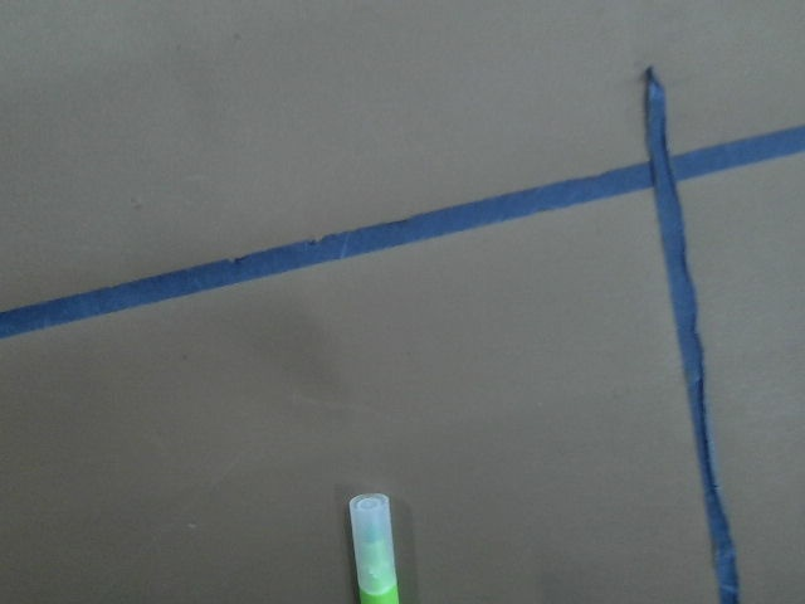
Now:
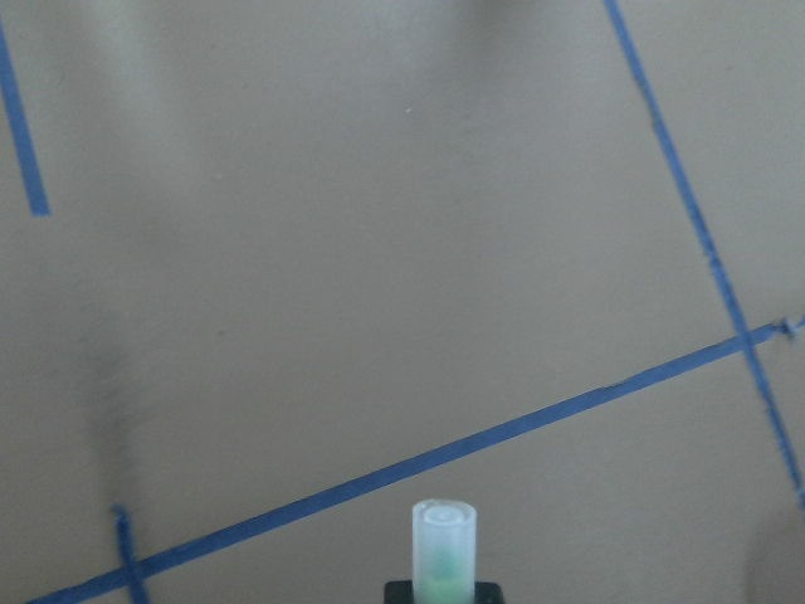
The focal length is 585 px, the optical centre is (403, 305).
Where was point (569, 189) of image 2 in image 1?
out of view
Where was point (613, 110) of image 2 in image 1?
out of view
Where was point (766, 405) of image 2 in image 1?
out of view
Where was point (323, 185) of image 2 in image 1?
out of view
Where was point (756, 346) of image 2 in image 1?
out of view
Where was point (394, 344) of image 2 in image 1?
out of view
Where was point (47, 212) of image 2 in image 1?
out of view
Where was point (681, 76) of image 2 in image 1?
out of view
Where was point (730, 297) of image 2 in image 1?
out of view
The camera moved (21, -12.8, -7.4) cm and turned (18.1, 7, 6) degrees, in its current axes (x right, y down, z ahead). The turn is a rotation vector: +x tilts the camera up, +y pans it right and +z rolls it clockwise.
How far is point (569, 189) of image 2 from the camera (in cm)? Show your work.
Match in image 1: out of view, so can't triangulate
Depth by eye ≈ 39.3 cm
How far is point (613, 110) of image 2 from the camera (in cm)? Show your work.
Match in image 1: out of view, so can't triangulate
Depth by eye ≈ 40.8 cm
